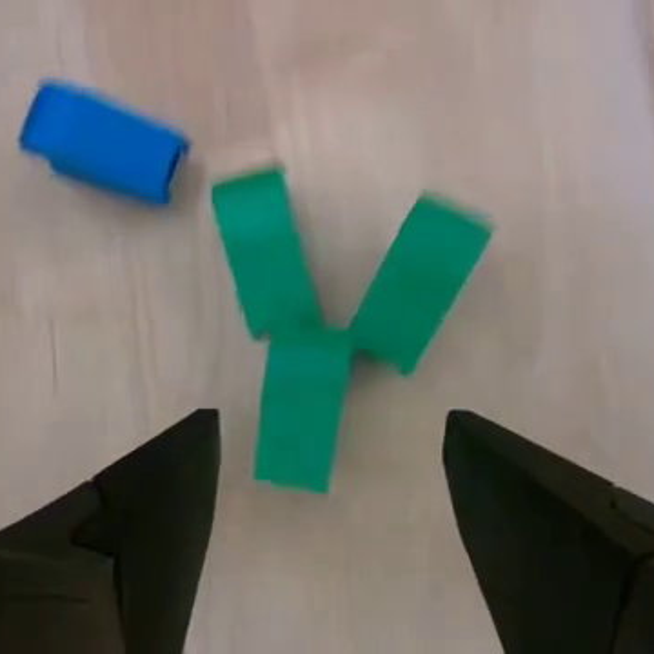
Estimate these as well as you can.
How should the TCP move, along its own three axes, to reach the small blue block at (108, 146)? (Unit: centimetres)
=> 5.1 centimetres left, then 4.9 centimetres up, then 5.3 centimetres forward
